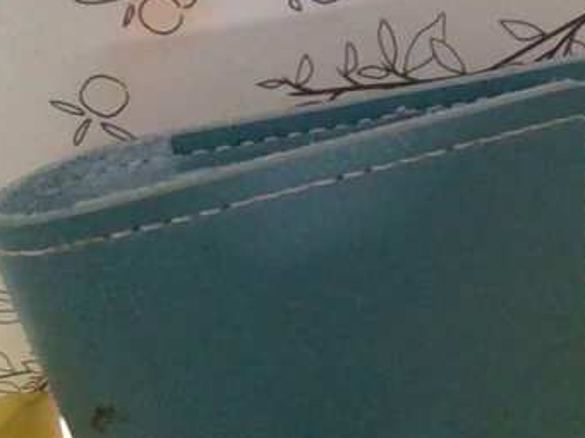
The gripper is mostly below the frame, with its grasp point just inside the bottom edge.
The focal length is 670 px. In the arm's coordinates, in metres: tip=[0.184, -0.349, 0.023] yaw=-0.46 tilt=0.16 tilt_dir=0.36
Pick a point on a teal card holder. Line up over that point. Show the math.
Teal card holder: pixel (319, 318)
Going straight down, the gripper lands at: (341, 419)
Error right in the image ~ -0.004 m
Error up in the image ~ 0.024 m
Image right, in the arm's axes = (cos(yaw), sin(yaw)) = (cos(-0.46), sin(-0.46)) = (0.896, -0.444)
Image up, in the arm's axes = (-sin(yaw), cos(yaw)) = (0.444, 0.896)
Move = error right * image right + error up * image up = -0.004 * (0.896, -0.444) + 0.024 * (0.444, 0.896) = (0.007, 0.023) m
New position = tip + move = (0.184, -0.349) + (0.007, 0.023) = (0.191, -0.326) m
Length of the move = sqrt(0.007**2 + 0.023**2) = 0.024 m
Lined up already (within 0.02 m)? 0.024 >= 0.02, so no
